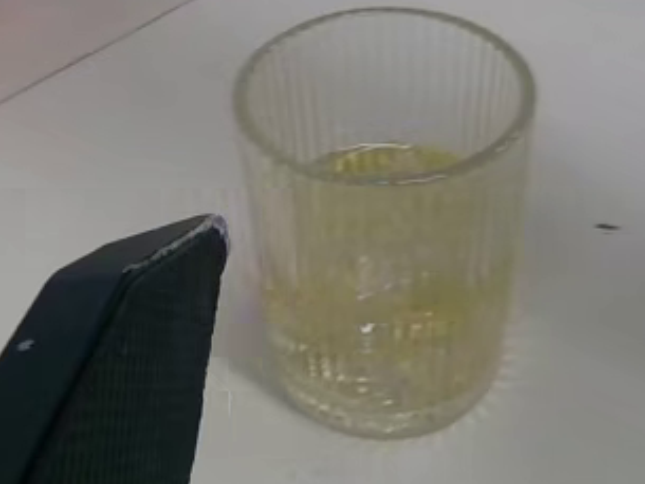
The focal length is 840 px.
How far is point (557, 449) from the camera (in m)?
0.223
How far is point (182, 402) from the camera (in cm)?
8.4
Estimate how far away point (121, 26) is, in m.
0.380
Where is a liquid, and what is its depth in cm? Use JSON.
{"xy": [385, 370], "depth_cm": 21.4}
